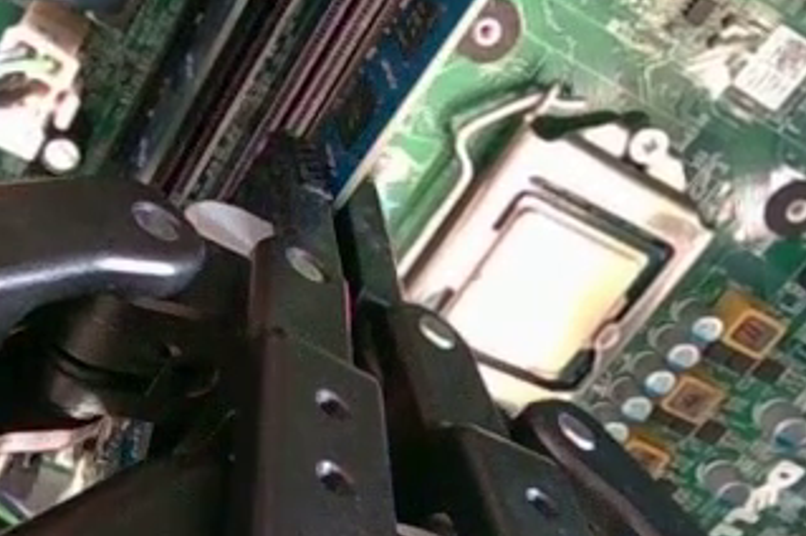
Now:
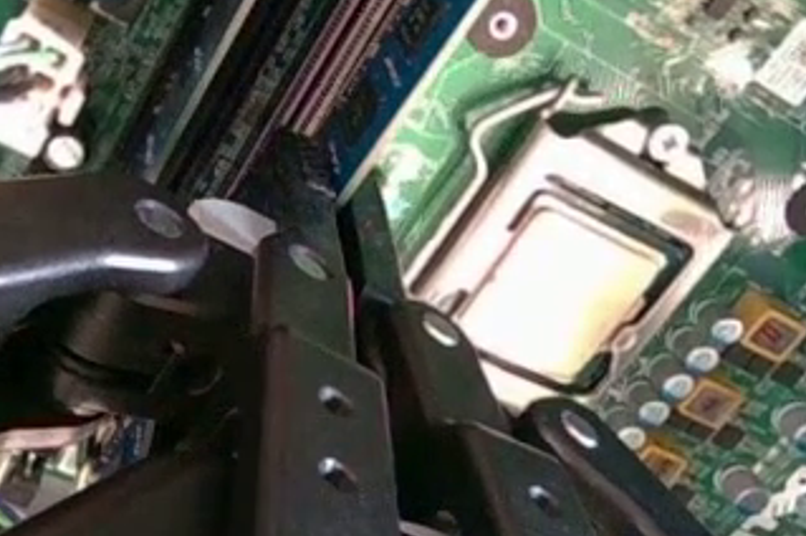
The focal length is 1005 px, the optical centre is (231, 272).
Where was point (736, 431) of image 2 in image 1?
[718, 426]
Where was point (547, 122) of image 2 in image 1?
[530, 126]
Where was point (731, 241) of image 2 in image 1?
[711, 241]
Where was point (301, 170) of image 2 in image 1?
[298, 173]
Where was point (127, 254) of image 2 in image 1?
[124, 257]
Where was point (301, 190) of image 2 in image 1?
[298, 193]
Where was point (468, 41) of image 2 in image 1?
[456, 47]
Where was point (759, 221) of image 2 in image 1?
[738, 221]
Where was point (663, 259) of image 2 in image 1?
[644, 258]
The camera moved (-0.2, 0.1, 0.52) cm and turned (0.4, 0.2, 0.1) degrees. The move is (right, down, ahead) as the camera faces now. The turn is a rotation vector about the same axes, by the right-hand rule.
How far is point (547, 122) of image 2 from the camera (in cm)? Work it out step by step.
Match in image 1: (530, 126)
Lens distortion: small
With the camera's turn undone = (530, 126) rotated by (-0.4, -0.2, -0.1) degrees = (526, 133)
Parallax in x = 526 - 547 = -21 px
Pixels from centre = 526 - 231 = 295 px
Depth = (focal length · move right - pixels from centre · move ahead) / parallax = (1005 · (-0.2) - 295 · 0.52) / (-21) = (-201 - 153.4) / (-21) = -354.4 / (-21) = 16.9 cm
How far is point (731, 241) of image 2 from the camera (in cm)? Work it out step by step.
Match in image 1: (711, 241)
Lens distortion: small
With the camera's turn undone = (711, 241) rotated by (-0.4, -0.2, -0.1) degrees = (707, 247)
Parallax in x = 707 - 731 = -24 px
Pixels from centre = 707 - 231 = 476 px
Depth = (focal length · move right - pixels from centre · move ahead) / parallax = (1005 · (-0.2) - 476 · 0.52) / (-24) = (-201 - 247.52) / (-24) = -448.52 / (-24) = 18.7 cm
